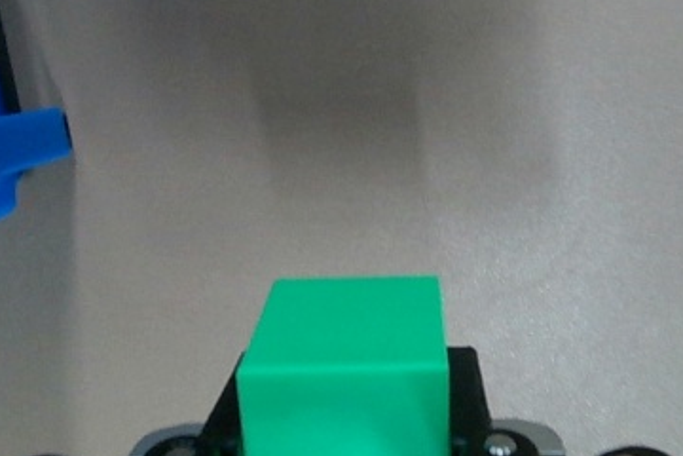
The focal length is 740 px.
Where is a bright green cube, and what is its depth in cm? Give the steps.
Location: (346, 363)
Edges: (242, 414), (449, 410)
Size in pixels = sqrt((449 - 242)^2 + (414 - 410)^2) = 207 px
Actual size: about 3.4 cm
Distance from the camera = focal length * actual size / size in pixels = 740 * 3.4 / 207 = 12.2 cm
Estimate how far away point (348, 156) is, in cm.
24.6
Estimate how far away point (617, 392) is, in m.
0.248
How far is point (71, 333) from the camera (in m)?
0.257
